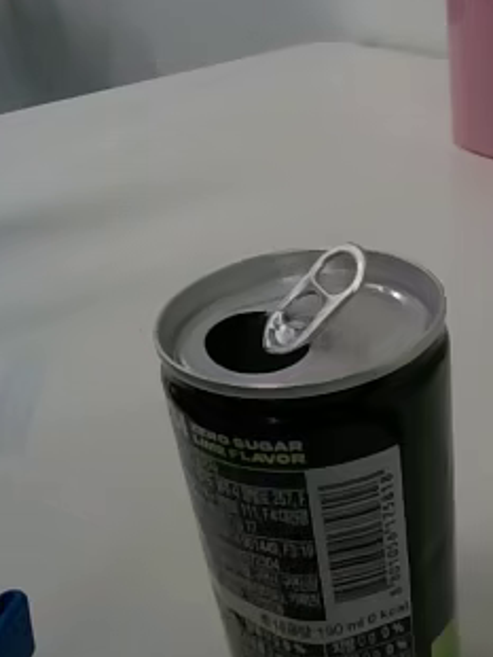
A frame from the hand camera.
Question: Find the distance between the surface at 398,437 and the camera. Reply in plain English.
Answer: The camera is 0.134 metres from the surface at 398,437.

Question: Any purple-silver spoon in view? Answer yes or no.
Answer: no

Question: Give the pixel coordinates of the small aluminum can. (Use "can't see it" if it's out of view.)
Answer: 318,513

